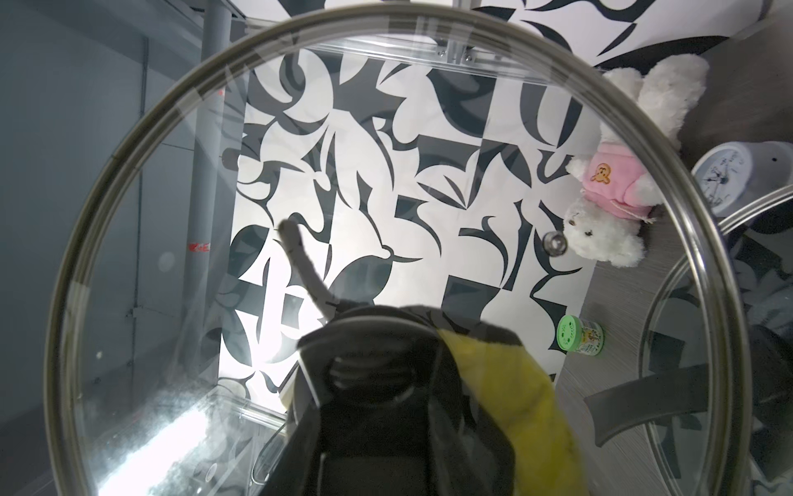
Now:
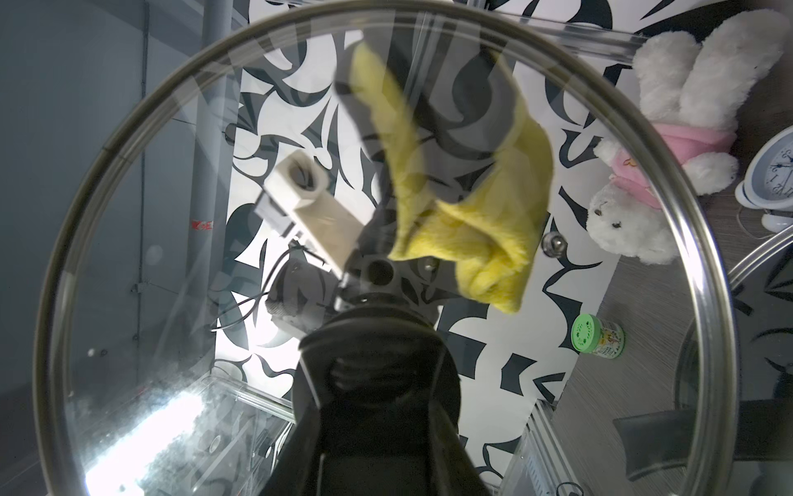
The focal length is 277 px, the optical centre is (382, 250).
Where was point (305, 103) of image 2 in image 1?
[304, 131]
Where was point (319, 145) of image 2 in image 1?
[318, 169]
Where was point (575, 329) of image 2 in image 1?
[560, 330]
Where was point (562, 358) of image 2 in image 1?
[553, 361]
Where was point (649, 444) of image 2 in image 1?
[611, 413]
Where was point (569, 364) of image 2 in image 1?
[558, 365]
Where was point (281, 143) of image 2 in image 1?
[283, 168]
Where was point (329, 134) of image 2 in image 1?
[327, 158]
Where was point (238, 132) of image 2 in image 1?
[241, 158]
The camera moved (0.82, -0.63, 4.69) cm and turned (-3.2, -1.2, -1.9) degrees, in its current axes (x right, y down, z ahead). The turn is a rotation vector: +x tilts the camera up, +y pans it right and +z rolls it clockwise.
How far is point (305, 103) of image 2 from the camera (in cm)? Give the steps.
Match in image 1: (304, 131)
Lens distortion: small, but non-square pixels can throw off triangulation
Depth by eye ≈ 69.4 cm
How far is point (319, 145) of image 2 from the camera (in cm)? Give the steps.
Match in image 1: (318, 169)
Lens distortion: small
Without the rotation = (318, 169) rotated by (3.2, 1.2, 1.9) degrees = (326, 150)
Disparity in x = 326 - 319 = 7 px, too small to triangulate
Depth by eye ≈ 70.0 cm
